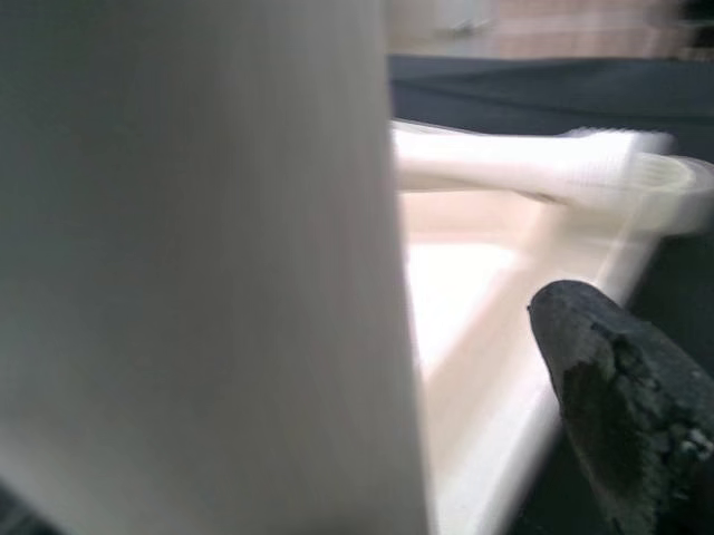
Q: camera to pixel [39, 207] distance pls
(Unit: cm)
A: 7.6 centimeters
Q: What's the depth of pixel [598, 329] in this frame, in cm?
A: 7.5 centimeters
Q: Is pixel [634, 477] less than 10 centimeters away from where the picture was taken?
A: Yep
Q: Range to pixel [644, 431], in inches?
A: 2.6 inches
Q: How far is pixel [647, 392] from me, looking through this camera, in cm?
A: 6.5 centimeters
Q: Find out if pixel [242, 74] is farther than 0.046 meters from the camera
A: Yep
